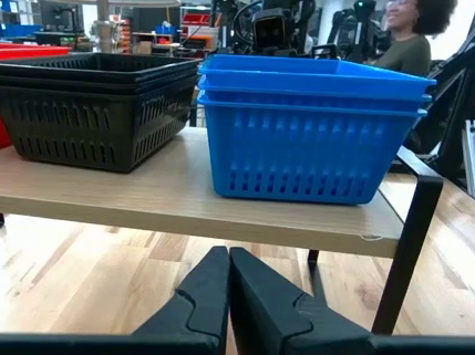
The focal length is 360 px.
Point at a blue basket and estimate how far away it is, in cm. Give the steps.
Location: (303, 154)
Edge pixels: (209, 143), (391, 159)
Span in the image = sqrt((391 - 209)**2 + (159 - 143)**2) = 183 px
Physical span ~ 9.8 cm
Depth = focal length * physical span / span in the image = 360 * 9.8 / 183 = 19.3 cm
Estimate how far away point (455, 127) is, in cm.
68.0
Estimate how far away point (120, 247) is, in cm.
44.2
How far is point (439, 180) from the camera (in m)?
0.16
